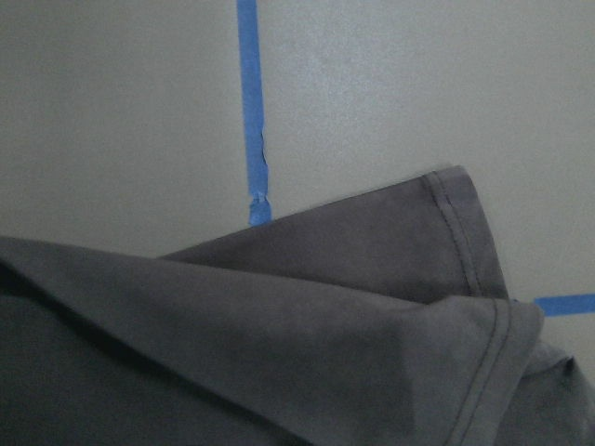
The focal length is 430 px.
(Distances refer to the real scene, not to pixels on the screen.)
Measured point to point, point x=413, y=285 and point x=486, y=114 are 0.104 m apart.
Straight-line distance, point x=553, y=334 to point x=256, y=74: 0.199 m.
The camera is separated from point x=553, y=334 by 0.218 m.
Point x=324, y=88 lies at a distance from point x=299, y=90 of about 0.013 m.
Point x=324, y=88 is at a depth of 0.219 m.
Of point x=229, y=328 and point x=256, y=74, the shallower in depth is point x=229, y=328.
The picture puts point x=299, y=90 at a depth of 0.216 m.
